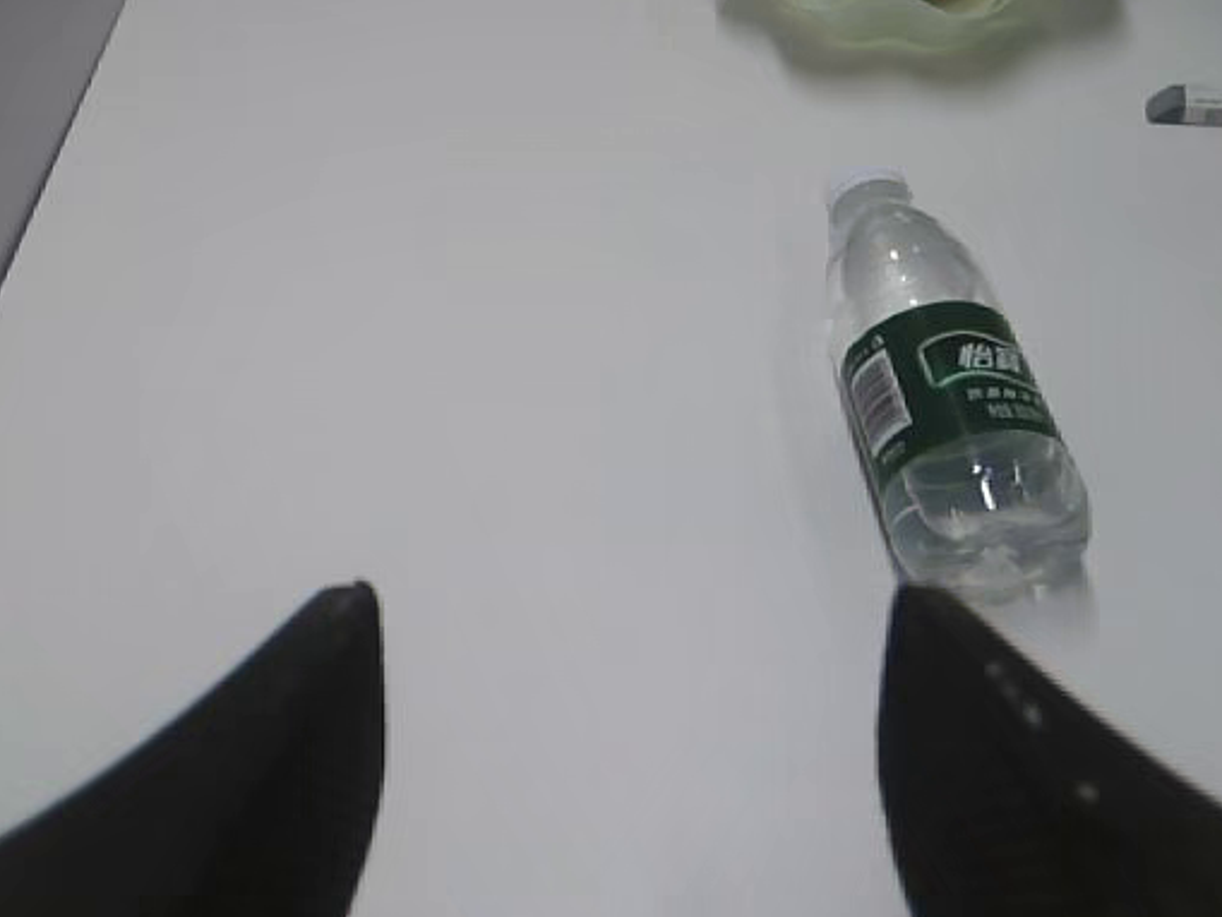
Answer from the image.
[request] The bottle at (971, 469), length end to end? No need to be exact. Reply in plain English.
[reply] Probably 16 cm.
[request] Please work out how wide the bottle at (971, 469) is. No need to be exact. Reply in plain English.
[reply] About 6 cm across.
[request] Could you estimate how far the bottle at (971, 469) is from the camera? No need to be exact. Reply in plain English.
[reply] Maybe 35 cm.
